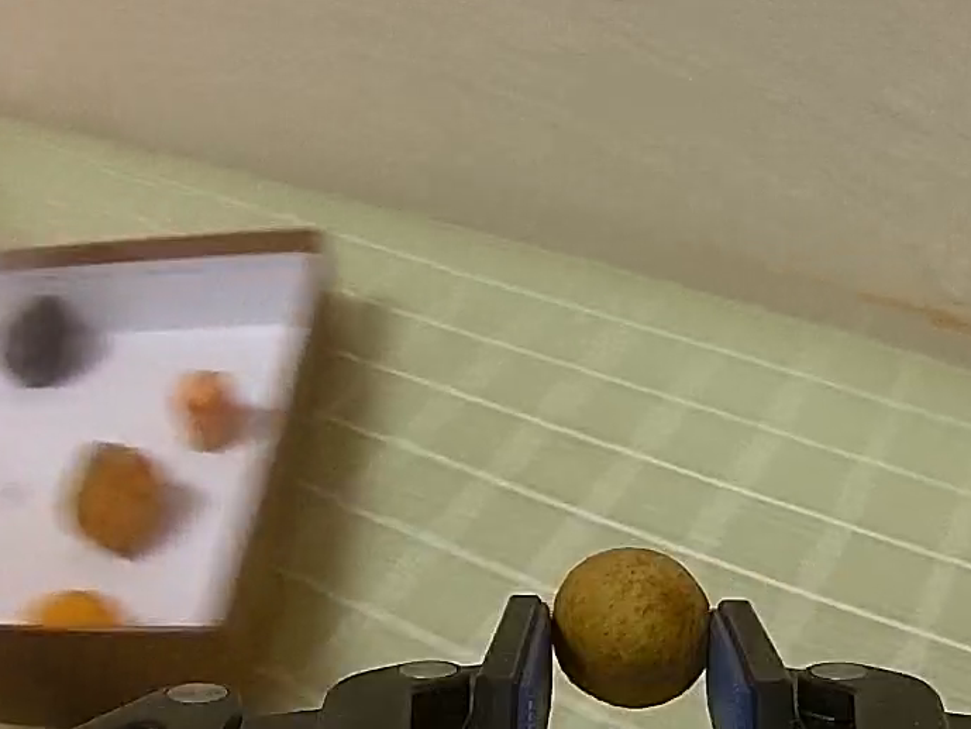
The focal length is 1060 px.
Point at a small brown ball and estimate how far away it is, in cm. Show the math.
Pixel: (633, 626)
Opposite edges: (623, 708), (636, 547)
Span in the image = sqrt((636 - 623)^2 + (708 - 547)^2) = 162 px
Physical span ≈ 2.2 cm
Depth = focal length * physical span / span in the image = 1060 * 2.2 / 162 = 14.4 cm
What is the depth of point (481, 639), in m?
0.30
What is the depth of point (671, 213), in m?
0.47
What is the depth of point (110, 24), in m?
0.58
